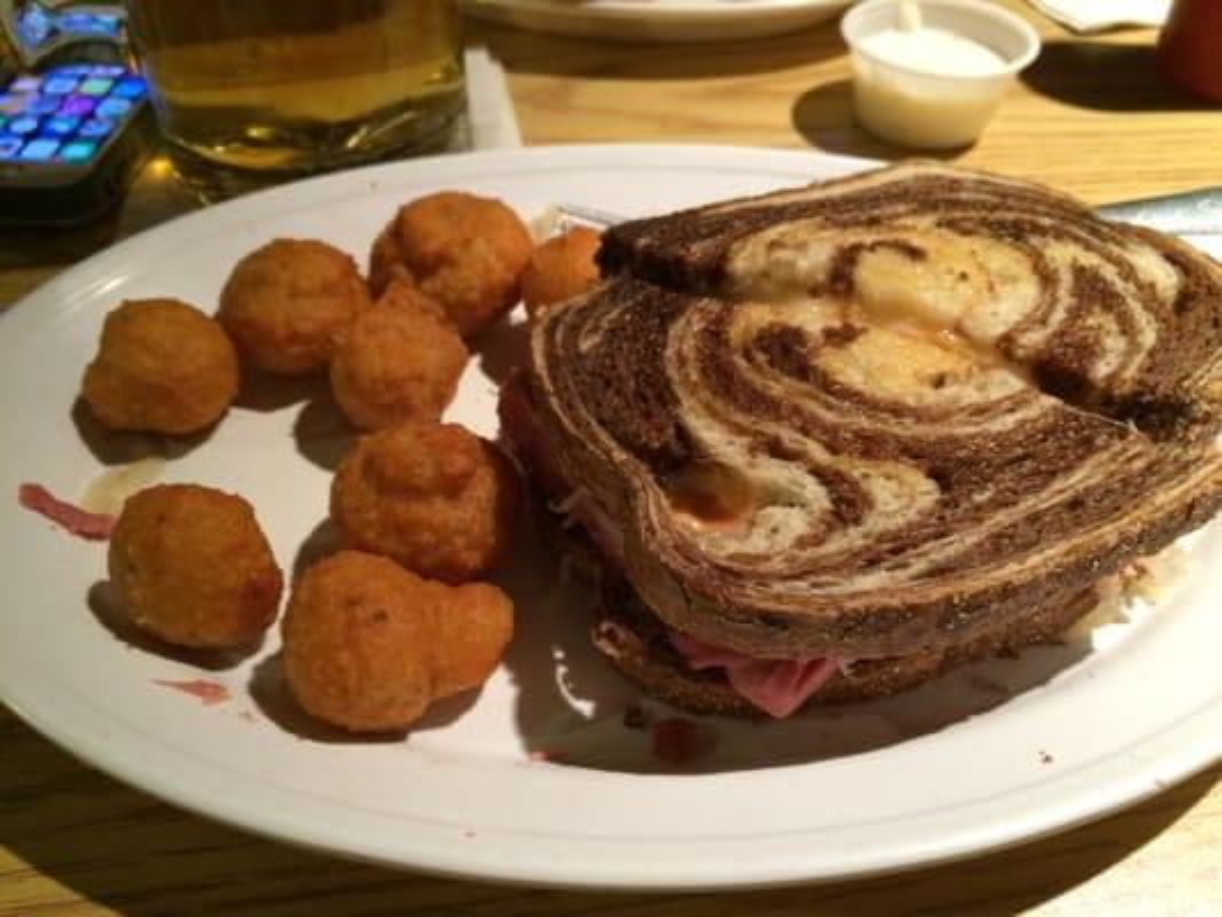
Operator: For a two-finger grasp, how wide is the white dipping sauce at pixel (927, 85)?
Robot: About 1.8 in.
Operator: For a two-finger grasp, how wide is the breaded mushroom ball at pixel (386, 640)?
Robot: About 1.8 in.
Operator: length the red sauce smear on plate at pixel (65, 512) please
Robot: About 0.9 in.
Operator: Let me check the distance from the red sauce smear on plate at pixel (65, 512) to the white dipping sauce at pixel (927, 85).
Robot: About 11.9 in.
